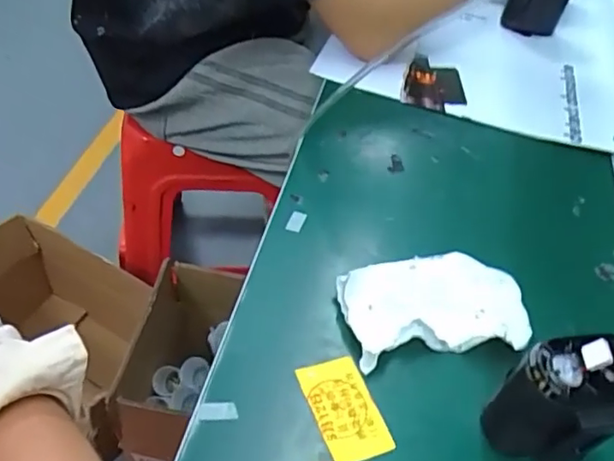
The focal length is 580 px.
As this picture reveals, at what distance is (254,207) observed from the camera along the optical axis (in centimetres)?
140.0

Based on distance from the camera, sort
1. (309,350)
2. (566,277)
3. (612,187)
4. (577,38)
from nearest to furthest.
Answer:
1. (309,350)
2. (566,277)
3. (612,187)
4. (577,38)

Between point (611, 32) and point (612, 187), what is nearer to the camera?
point (612, 187)

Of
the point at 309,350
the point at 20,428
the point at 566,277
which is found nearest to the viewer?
the point at 20,428

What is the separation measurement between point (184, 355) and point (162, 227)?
0.730ft

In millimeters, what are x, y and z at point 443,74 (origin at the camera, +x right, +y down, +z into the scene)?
(152, -174, 645)

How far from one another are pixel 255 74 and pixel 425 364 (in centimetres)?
47.0

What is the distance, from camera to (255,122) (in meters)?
0.771

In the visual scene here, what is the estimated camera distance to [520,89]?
64.3cm

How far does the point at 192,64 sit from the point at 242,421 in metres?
0.551

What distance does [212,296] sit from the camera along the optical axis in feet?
3.040

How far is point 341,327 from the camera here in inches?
16.56

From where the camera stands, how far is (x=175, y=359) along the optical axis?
95.4cm

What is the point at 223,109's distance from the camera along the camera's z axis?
775 millimetres

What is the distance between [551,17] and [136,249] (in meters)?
0.759

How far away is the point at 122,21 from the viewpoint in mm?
757

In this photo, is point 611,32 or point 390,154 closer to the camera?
point 390,154

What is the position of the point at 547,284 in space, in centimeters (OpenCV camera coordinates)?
(19.7, 4.4, 48.2)

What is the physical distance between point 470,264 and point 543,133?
219mm

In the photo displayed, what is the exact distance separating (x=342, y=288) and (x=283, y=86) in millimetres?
399

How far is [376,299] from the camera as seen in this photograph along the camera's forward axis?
0.417 m

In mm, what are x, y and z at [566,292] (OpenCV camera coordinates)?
(209, 50, 474)

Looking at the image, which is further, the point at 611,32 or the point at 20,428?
the point at 611,32
